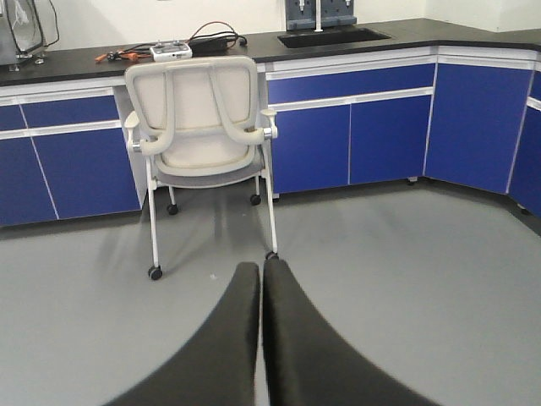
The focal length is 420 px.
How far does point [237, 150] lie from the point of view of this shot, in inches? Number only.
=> 58.1
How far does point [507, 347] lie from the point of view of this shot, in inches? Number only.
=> 49.3
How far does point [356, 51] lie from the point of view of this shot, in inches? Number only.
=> 69.9
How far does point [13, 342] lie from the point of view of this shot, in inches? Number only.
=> 55.6
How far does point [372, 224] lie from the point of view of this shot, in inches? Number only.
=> 74.8
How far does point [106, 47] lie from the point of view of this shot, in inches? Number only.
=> 86.7
